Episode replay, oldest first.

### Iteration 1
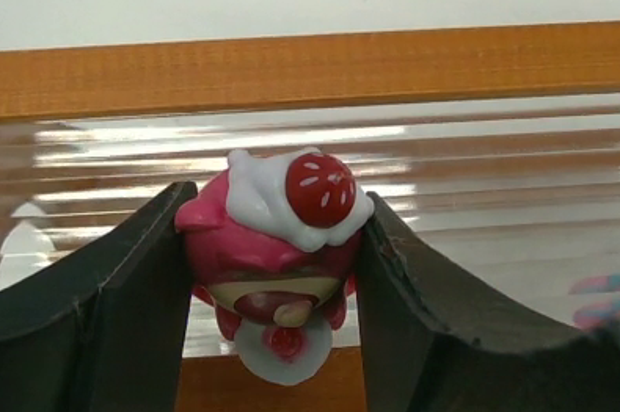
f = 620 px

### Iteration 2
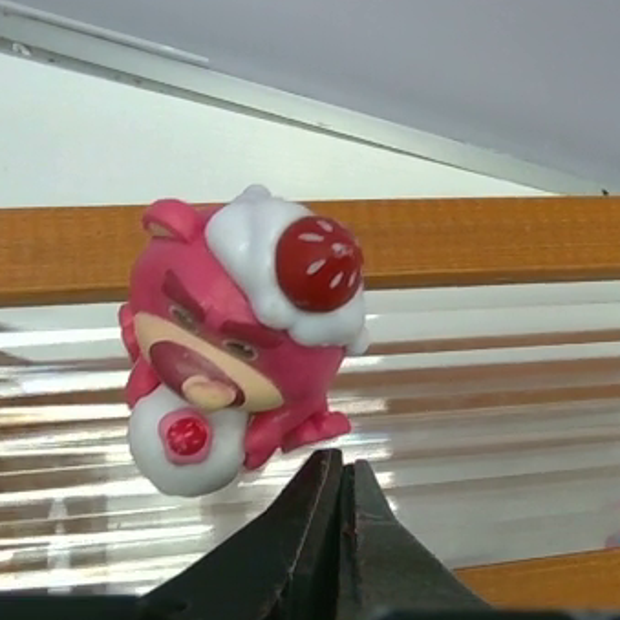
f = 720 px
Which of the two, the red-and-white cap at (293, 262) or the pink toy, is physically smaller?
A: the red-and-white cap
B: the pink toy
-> A: the red-and-white cap
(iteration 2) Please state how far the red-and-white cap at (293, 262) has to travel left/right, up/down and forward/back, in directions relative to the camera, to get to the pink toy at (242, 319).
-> 0.8 cm to the left, 0.7 cm down, 0.7 cm forward.
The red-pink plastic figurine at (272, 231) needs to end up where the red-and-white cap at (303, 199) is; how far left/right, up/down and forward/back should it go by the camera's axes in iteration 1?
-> 0.6 cm to the right, 0.6 cm up, 0.3 cm back.
